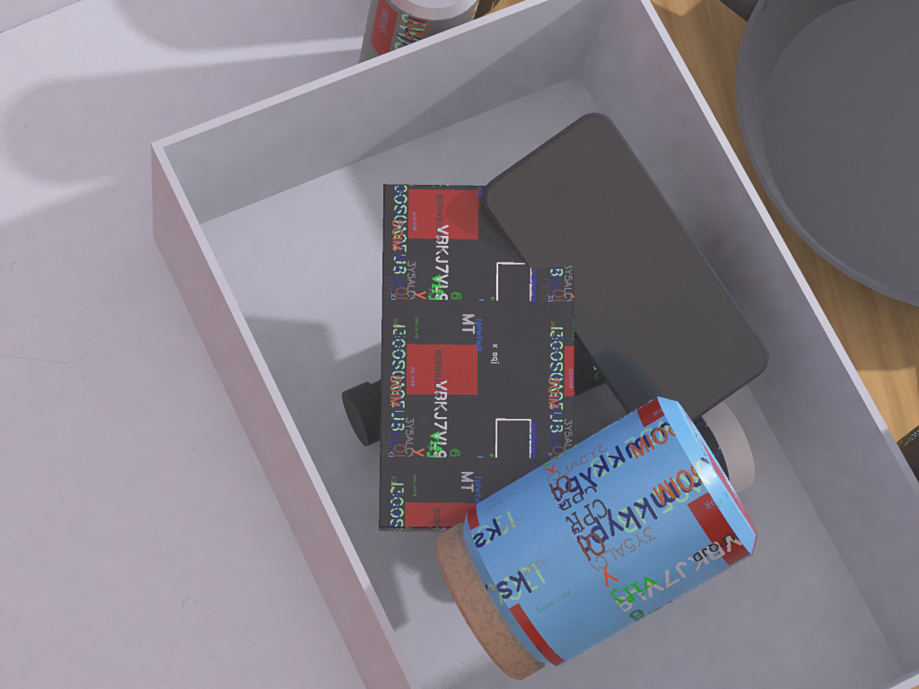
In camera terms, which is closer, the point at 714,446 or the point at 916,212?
the point at 714,446

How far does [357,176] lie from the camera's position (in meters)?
1.050

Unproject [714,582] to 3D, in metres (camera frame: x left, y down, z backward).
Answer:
(-0.132, 0.124, -1.005)

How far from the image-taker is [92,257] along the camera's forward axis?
1.018m

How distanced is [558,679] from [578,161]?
0.264m

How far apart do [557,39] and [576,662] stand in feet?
1.067

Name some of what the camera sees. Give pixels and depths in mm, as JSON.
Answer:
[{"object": "jar", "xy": [594, 540], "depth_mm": 820}, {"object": "phone", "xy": [626, 270], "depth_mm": 921}]

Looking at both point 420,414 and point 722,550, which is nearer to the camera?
point 722,550

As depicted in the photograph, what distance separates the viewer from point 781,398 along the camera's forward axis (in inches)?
39.73

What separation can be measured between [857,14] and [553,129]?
0.199 m

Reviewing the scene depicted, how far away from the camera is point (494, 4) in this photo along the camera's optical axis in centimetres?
108.7

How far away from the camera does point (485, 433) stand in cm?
90.6

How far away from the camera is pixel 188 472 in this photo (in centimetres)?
98.9

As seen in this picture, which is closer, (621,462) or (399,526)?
(621,462)

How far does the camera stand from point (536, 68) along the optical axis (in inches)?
41.27

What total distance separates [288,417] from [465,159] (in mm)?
241

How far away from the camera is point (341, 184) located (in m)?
1.047

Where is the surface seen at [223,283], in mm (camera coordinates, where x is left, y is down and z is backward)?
(109, -28, -896)
